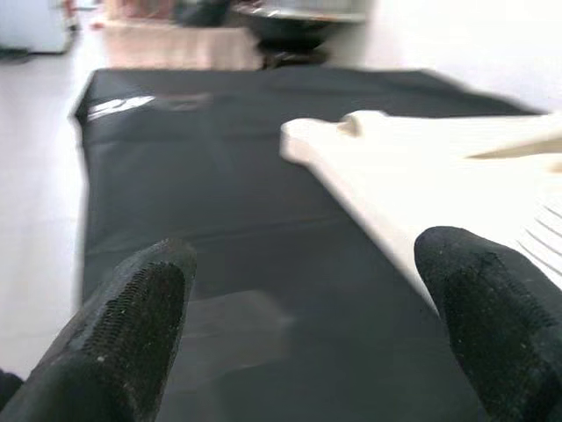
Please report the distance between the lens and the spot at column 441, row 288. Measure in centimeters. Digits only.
8.8
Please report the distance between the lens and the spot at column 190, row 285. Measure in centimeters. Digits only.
9.5
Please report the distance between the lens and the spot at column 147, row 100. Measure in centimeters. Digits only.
56.7
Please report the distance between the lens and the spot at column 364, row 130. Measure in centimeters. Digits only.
41.8
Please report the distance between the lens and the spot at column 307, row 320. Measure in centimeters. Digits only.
24.2
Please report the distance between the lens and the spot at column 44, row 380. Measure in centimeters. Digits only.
5.5
